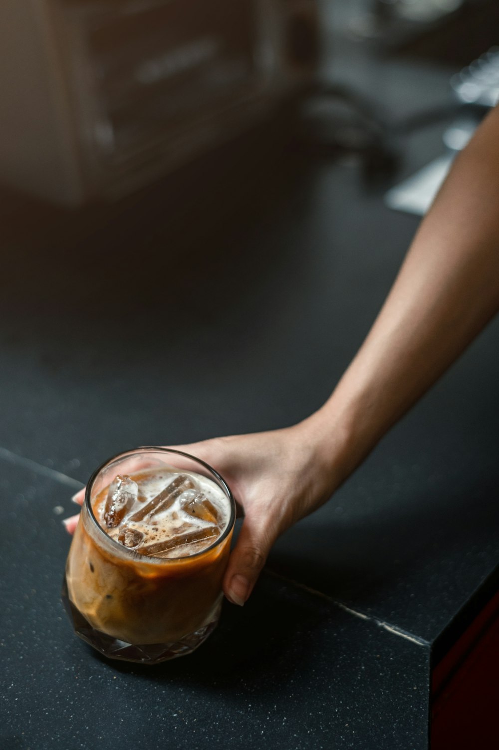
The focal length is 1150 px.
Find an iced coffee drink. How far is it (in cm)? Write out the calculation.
Location: (150, 556)
Opposite edges: (127, 659), (172, 451)
Span in pixels = √((172 − 127)² + (659 − 451)²) = 213 px
True span ≈ 10.6 cm
Distance = focal length × true span / span in pixels = 1150 × 10.6 / 213 = 57.2 cm
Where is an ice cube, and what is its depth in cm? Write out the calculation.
Location: (180, 541)
Opposite edges: (137, 551), (219, 529)
Span in pixels = √((219 − 137)² + (551 − 529)²) = 85 px
True span ≈ 4.1 cm
Distance = focal length × true span / span in pixels = 1150 × 4.1 / 85 = 55.5 cm
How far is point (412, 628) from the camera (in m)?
0.62
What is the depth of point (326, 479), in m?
0.66
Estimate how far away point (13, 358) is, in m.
0.83
